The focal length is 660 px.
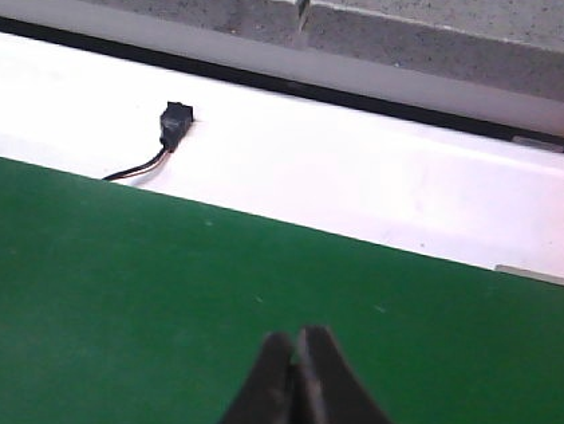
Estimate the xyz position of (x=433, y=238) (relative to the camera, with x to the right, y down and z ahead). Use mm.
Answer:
(104, 18, 452)

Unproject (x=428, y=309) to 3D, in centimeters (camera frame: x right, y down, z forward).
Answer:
(7.5, 5.0, 33.9)

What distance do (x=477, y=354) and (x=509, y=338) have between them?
20 mm

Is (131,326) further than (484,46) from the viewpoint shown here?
No

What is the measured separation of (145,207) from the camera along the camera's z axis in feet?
1.215

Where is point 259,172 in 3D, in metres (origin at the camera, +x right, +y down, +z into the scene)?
(-0.017, -0.029, 0.483)

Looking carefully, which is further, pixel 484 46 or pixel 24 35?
pixel 24 35

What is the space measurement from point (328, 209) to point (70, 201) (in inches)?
6.98

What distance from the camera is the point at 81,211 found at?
368mm

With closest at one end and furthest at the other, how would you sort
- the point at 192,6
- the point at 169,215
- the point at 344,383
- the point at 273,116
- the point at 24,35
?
the point at 344,383
the point at 169,215
the point at 192,6
the point at 273,116
the point at 24,35

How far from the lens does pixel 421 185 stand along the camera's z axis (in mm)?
481

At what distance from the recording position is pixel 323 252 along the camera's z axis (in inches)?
14.02

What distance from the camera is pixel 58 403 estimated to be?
0.302 meters

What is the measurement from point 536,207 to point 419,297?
17.7 centimetres

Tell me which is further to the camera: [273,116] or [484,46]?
[273,116]

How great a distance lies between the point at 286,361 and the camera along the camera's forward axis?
99 millimetres

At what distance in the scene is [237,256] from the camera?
0.353m

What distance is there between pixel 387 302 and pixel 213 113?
0.798 ft

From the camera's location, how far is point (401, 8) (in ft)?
1.491

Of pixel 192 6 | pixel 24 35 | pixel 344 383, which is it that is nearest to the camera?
pixel 344 383

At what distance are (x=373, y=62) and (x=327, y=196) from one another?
0.104m

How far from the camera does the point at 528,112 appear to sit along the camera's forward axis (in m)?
0.491

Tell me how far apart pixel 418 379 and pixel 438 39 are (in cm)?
24.1
